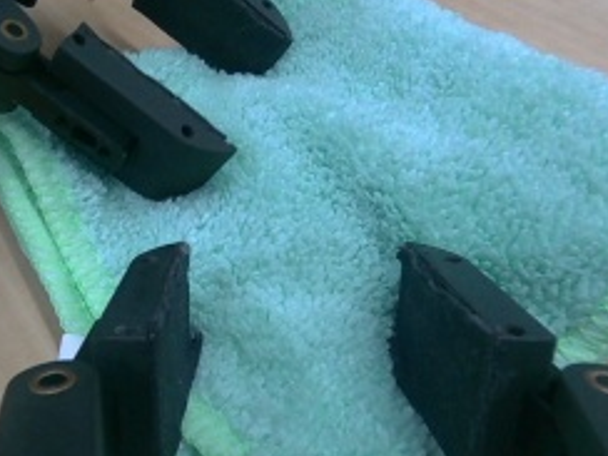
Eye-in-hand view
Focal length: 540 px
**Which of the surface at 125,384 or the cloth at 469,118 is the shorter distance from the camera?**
surface at 125,384

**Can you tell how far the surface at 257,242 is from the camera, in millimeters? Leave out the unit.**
100

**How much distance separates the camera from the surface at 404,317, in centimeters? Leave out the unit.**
8.8

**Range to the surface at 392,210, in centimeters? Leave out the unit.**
10.1

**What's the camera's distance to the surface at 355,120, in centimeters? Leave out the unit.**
11.1

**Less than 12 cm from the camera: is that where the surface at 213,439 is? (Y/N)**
Y.

